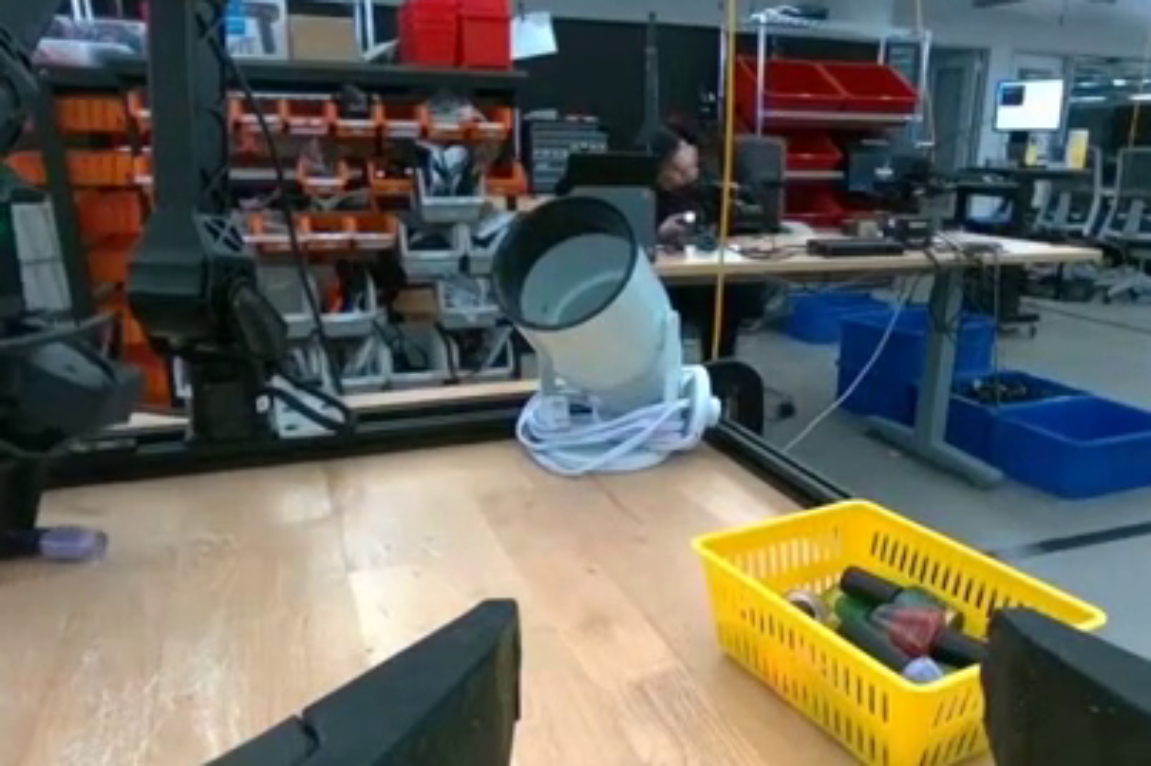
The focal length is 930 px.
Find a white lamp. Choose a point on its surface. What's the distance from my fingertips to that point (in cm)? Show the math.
Where the fingertips would meet: at (744, 637), depth ≈ 10.9 cm
White lamp: at (622, 408), depth ≈ 70.0 cm
Ahead = object depth - fingertip depth = 70.0 - 10.9 = 59.1 cm
Right of the fingertips ≈ -3.5 cm
Down from the fingertips ≈ -7.2 cm
Total distance = sqrt(ahead^2 + right^2 + down^2) = sqrt(59.1^2 + (-3.5)^2 + (-7.2)^2) = 59.6 cm
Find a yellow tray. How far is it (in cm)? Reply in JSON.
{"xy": [913, 727], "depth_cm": 34.3}
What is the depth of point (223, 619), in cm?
47.7
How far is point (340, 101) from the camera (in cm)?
209.7
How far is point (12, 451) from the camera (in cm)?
48.9
